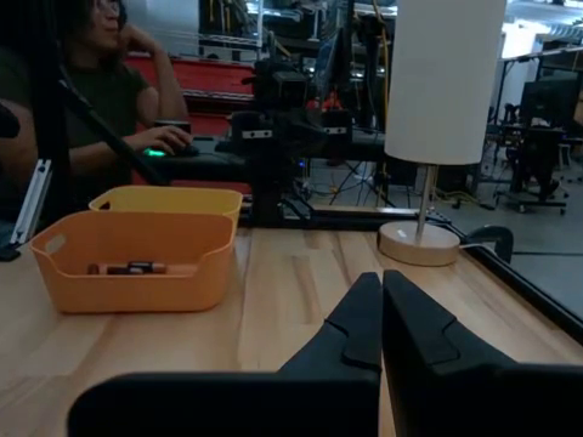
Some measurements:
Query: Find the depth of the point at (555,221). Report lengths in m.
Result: 3.96 meters
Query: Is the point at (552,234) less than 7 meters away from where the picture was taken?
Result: yep
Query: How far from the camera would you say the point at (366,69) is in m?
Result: 1.35 meters
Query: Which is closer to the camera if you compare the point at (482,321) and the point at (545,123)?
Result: the point at (482,321)
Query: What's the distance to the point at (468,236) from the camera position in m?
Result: 0.69 meters
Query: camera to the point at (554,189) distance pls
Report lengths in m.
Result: 4.32 meters
